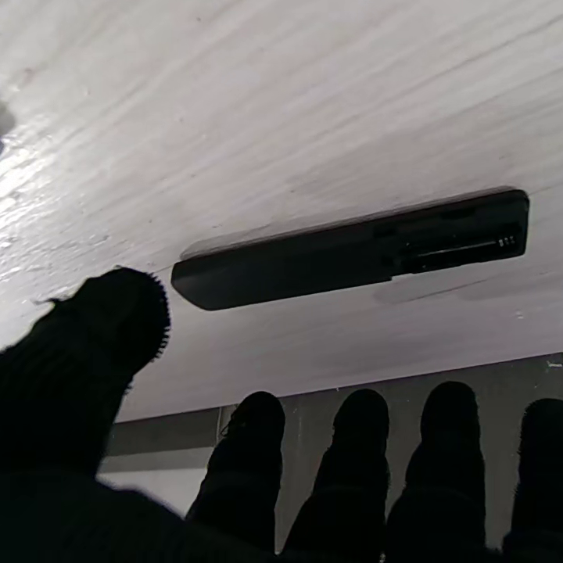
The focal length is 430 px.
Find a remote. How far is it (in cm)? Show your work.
Pixel: (350, 252)
Edge pixels: (179, 292), (527, 218)
Apparent span = √((527 − 179)² + (292 − 218)²) = 356 px
Real span ≈ 14.6 cm
Depth = focal length × real span / apparent span = 430 × 14.6 / 356 = 17.6 cm
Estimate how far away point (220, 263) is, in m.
0.180
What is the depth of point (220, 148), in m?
0.130
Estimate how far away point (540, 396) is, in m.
0.346
